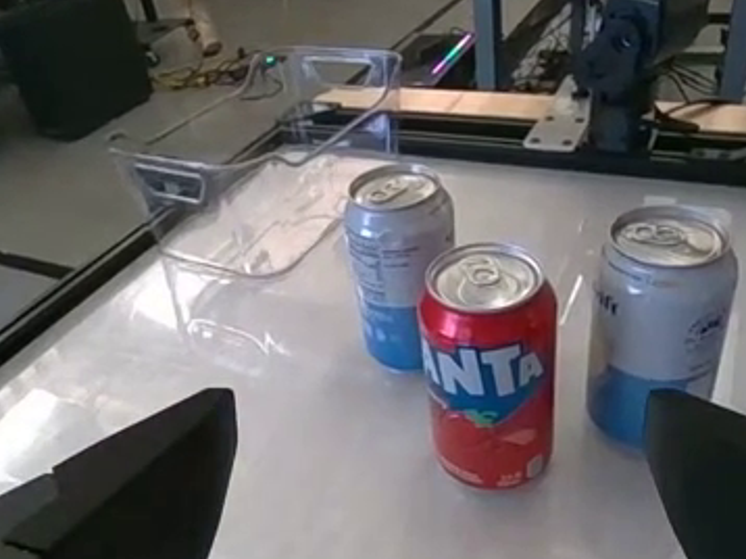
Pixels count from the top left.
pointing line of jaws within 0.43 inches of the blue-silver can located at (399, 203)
Nope.
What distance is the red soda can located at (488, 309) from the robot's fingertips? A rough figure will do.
7 inches.
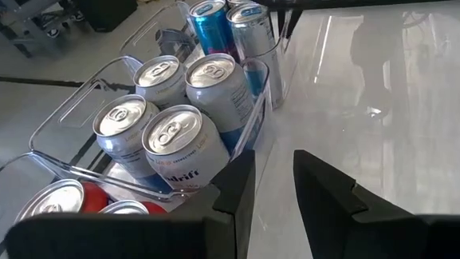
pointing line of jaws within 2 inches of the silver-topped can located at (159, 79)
Nope.
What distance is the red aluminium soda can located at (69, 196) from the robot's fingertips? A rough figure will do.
7 inches.
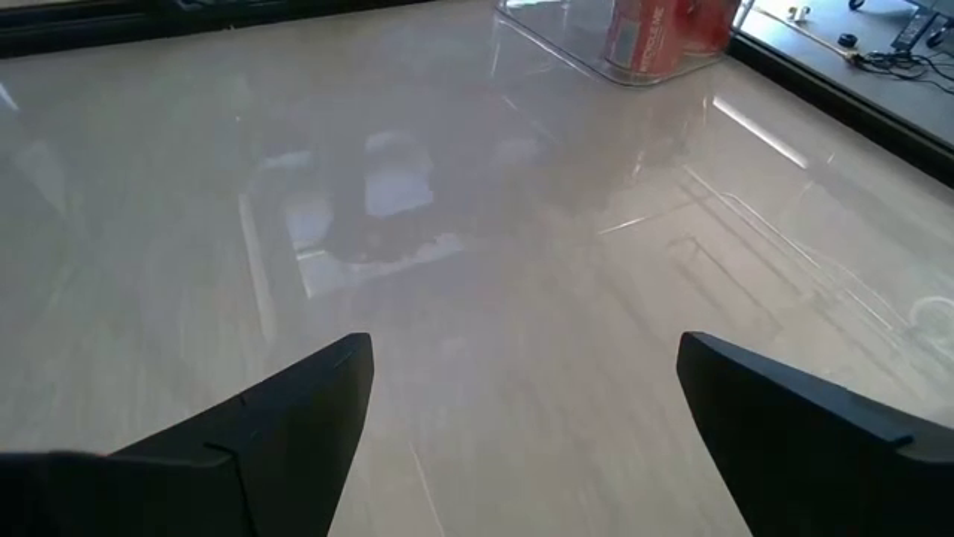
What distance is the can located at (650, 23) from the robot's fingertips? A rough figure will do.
16 inches.
